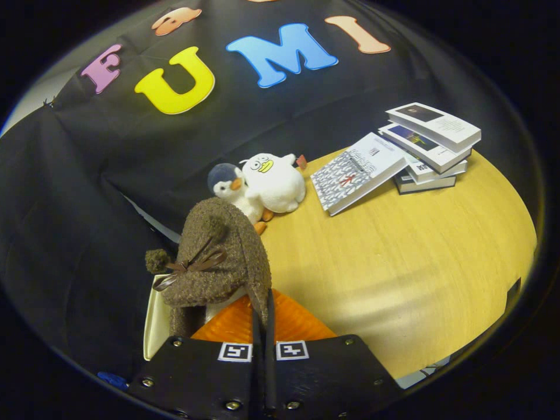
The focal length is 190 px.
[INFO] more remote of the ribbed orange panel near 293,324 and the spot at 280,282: The spot at 280,282.
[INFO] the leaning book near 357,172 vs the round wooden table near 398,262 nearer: The round wooden table.
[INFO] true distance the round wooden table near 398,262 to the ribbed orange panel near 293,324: 31.5 centimetres.
